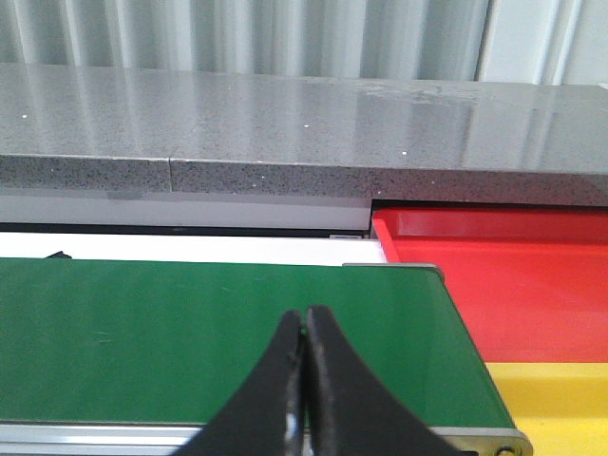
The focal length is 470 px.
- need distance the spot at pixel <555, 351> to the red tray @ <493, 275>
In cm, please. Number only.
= 11.3
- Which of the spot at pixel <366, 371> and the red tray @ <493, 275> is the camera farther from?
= red tray @ <493, 275>
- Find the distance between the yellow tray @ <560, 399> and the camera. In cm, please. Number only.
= 31.6
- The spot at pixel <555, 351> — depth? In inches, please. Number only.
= 14.9
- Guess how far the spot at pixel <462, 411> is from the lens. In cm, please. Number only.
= 23.7
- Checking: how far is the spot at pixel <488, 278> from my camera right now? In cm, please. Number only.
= 47.4
